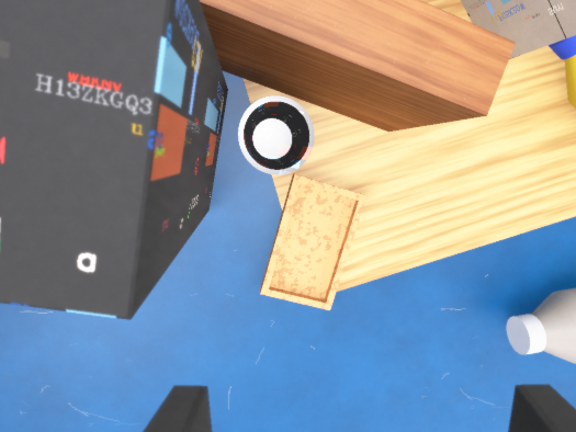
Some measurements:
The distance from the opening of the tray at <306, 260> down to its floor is 0.8 cm.
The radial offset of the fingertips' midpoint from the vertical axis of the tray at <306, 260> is 2.4 cm.
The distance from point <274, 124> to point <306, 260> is 10.1 cm.
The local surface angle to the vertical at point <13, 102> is 90 degrees.
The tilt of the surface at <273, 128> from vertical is 90 degrees.
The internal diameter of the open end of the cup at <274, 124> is 3.9 cm.
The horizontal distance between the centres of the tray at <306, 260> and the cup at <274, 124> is 8.0 cm.
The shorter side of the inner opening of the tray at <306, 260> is 4.5 cm.
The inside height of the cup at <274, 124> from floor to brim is 4.6 cm.
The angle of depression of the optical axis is 80 degrees.
